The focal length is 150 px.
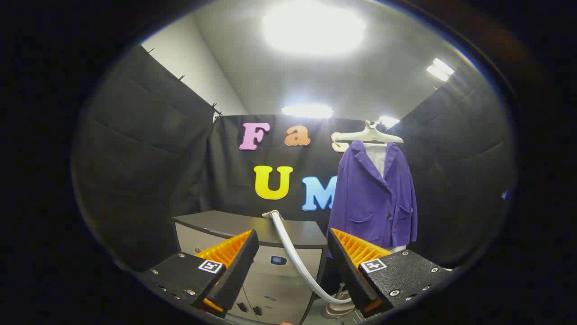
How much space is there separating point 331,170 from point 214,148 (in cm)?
98.8

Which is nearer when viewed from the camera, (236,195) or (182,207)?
(182,207)

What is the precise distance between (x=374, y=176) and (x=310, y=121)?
98.7 cm

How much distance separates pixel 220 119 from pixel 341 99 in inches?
94.90

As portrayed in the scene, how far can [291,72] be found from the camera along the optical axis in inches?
71.90

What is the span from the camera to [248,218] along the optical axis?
0.597 m

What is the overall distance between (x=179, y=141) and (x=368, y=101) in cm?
325.0

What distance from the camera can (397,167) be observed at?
55.2 cm

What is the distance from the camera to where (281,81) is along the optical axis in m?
2.033

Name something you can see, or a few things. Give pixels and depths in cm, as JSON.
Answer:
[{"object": "purple jacket", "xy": [374, 198], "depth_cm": 53.1}]

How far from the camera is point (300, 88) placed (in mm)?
2279

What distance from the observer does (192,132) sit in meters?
0.933

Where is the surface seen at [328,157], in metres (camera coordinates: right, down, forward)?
(0.300, -0.106, 1.215)

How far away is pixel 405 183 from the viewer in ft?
1.714

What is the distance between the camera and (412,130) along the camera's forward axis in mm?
919

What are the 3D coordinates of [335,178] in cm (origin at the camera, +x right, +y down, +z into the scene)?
(34.4, 9.8, 114.9)

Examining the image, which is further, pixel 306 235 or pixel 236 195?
pixel 236 195

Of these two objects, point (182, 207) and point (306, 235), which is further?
point (182, 207)
